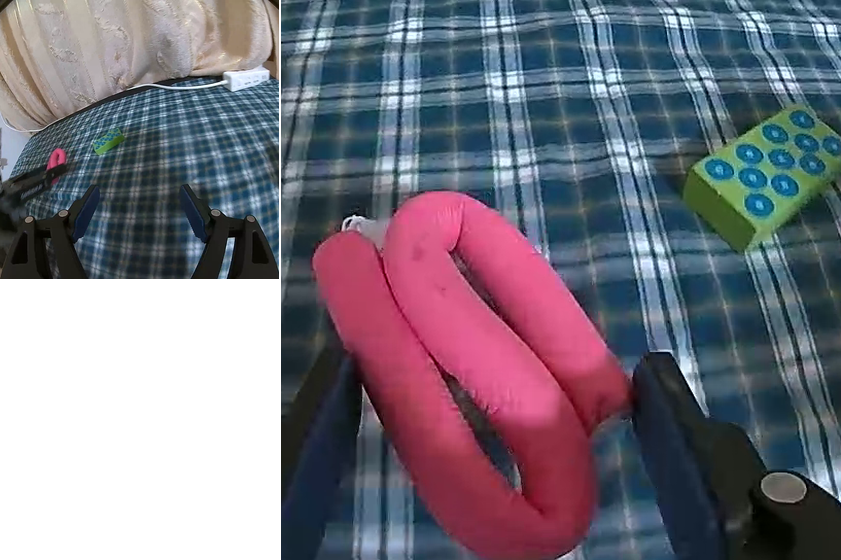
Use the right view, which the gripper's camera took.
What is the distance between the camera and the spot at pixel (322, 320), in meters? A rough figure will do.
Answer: I'd estimate 0.17m.
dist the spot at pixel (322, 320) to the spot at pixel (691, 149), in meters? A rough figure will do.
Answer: Approximately 0.13m.
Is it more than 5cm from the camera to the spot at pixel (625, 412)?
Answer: yes
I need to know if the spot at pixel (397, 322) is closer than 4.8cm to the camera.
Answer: no
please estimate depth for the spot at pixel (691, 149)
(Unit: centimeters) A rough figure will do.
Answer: 21cm, roughly.
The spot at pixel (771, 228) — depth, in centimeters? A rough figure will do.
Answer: Close to 19cm.
